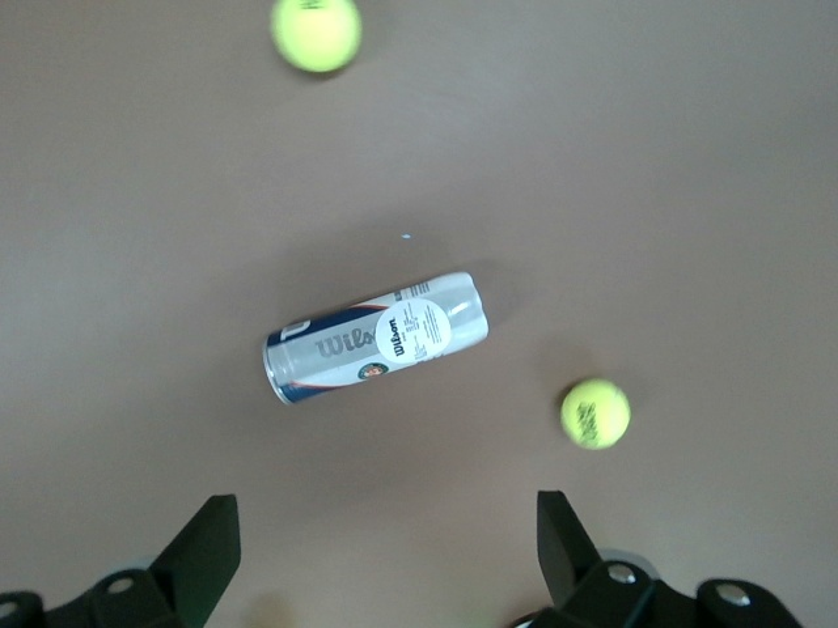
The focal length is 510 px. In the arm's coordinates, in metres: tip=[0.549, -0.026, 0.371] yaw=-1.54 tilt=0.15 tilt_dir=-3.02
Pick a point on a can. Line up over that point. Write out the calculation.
Can: pixel (417, 323)
Spot straight below the gripper: (402, 276)
Offset right in the image: about 0.013 m
Offset up in the image: about -0.030 m
Image right, in the arm's axes = (cos(yaw), sin(yaw)) = (cos(-1.54), sin(-1.54)) = (0.031, -1.000)
Image up, in the arm's axes = (-sin(yaw), cos(yaw)) = (1.000, 0.031)
Move = offset right * image right + offset up * image up = 0.013 * (0.031, -1.000) + (-0.030) * (1.000, 0.031) = (-0.030, -0.014) m
New position = tip + move = (0.549, -0.026) + (-0.030, -0.014) = (0.519, -0.040) m
Length of the move = sqrt((-0.030)^2 + (-0.014)^2) = 0.033 m
Lined up before the move (within 0.02 m)? 0.033 >= 0.02, so no
